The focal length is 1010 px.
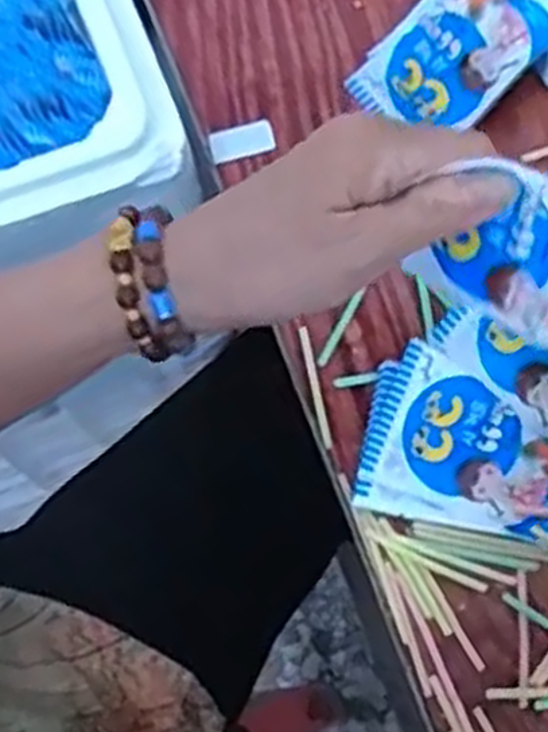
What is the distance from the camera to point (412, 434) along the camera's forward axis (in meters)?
0.465

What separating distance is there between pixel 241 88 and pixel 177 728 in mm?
339

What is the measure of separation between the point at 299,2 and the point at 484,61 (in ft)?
0.367

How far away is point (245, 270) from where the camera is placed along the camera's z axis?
356 mm

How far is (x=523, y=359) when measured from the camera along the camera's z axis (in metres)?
0.462

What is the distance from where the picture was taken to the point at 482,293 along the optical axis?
0.391m

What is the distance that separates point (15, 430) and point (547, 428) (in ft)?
1.883

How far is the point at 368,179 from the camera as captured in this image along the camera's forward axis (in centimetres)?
34.9

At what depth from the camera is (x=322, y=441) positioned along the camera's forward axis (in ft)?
1.580

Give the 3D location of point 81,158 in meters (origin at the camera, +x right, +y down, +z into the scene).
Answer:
(-0.090, -0.097, 0.513)

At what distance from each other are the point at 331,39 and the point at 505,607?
0.314m

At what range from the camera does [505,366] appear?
0.464 m

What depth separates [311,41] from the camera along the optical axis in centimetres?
56.4

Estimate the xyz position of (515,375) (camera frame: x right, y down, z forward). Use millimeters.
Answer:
(112, 5, 463)

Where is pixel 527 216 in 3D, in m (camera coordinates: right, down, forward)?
(0.090, -0.052, 0.361)

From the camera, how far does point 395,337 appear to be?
497 millimetres
